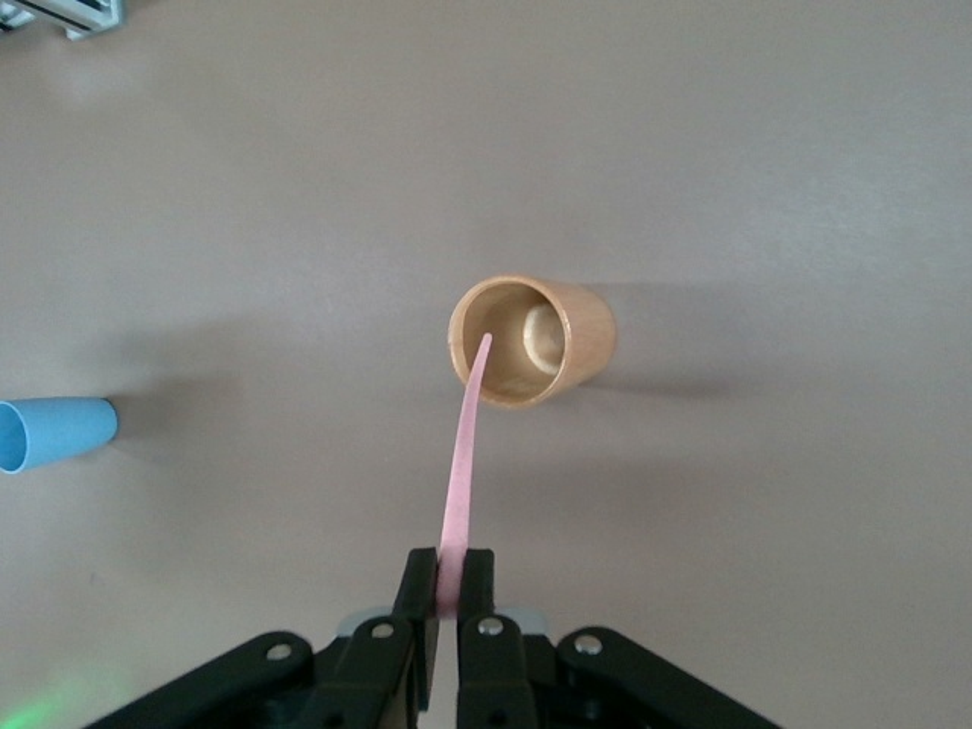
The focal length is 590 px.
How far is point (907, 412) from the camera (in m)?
0.379
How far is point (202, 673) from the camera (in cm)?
10.3
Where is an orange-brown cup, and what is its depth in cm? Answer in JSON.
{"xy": [532, 343], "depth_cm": 46.9}
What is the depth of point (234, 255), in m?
0.597
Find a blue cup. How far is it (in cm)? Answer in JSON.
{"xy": [52, 433], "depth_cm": 61.9}
